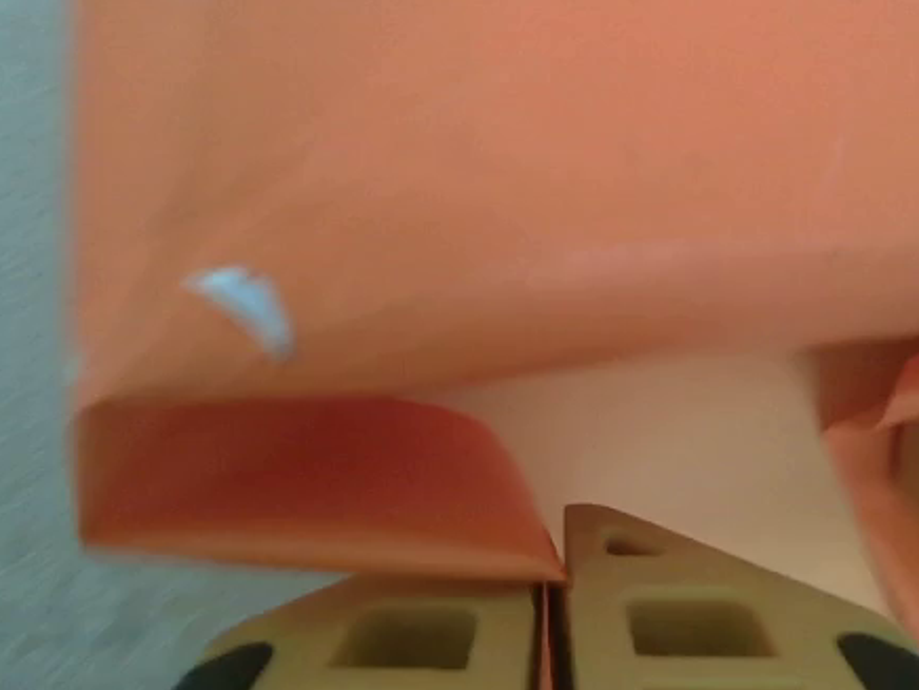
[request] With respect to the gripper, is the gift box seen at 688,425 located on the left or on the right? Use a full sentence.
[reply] To grasp the gift box seen at 688,425, the jaws have to slide right.
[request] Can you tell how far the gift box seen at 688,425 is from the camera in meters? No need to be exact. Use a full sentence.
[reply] Relative to the camera, the gift box seen at 688,425 sits at a depth of 0.13m.
